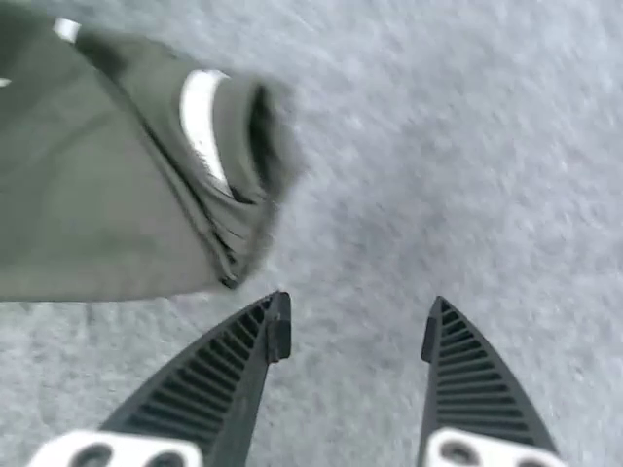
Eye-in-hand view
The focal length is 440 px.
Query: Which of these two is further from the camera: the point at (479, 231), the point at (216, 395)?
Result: point at (479, 231)
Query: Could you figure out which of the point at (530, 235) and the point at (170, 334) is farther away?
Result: point at (530, 235)
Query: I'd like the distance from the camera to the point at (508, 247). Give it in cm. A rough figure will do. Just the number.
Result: 25
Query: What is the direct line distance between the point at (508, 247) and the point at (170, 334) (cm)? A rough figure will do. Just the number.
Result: 19
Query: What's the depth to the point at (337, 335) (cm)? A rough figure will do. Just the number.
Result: 23
